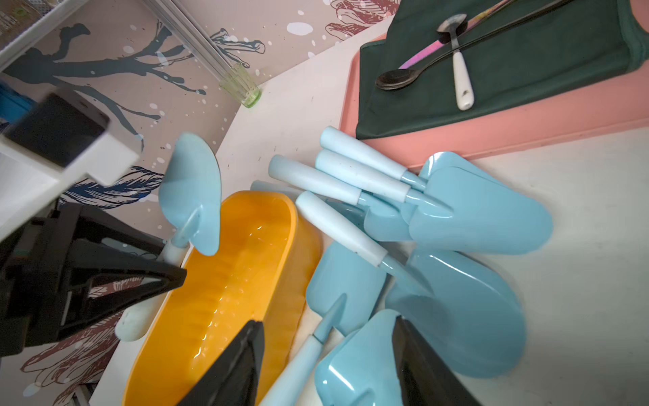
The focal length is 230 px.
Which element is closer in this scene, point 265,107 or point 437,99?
point 437,99

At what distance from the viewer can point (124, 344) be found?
1.324ft

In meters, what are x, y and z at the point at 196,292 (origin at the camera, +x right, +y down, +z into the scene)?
(-0.167, 0.111, 0.293)

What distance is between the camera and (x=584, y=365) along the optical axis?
0.13m

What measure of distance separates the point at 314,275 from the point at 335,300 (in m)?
0.03

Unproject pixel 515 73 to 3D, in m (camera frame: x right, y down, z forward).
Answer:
(0.190, -0.119, 0.227)

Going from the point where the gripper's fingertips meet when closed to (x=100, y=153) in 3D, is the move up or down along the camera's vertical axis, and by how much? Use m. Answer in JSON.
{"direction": "up", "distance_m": 0.075}

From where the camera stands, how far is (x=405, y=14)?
366 mm

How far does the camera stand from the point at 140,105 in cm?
52.0

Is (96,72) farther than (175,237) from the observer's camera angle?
Yes

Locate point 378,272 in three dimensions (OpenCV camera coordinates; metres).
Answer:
(0.049, 0.061, 0.208)

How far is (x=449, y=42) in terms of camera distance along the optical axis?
0.30 meters

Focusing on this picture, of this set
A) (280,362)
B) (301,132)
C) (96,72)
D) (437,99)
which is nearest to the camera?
(280,362)

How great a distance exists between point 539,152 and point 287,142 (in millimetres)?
344

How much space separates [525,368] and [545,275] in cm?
5.7

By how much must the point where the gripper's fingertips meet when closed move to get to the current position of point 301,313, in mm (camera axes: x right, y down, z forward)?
(-27, 63, 149)

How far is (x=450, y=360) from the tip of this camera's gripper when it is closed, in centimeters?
12.2

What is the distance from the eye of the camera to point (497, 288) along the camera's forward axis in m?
0.16

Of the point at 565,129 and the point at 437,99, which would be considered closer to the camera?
the point at 565,129

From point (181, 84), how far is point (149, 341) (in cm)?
57.3

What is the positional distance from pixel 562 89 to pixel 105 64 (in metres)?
0.74

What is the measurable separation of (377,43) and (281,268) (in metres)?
0.36

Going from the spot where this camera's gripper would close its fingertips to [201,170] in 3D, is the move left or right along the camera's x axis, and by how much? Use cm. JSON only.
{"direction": "left", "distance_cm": 10.1}

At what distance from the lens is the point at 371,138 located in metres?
0.29

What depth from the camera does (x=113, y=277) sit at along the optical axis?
16.1cm

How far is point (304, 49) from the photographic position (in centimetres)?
57.5

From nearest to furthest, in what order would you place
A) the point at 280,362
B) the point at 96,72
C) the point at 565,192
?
the point at 565,192 < the point at 280,362 < the point at 96,72
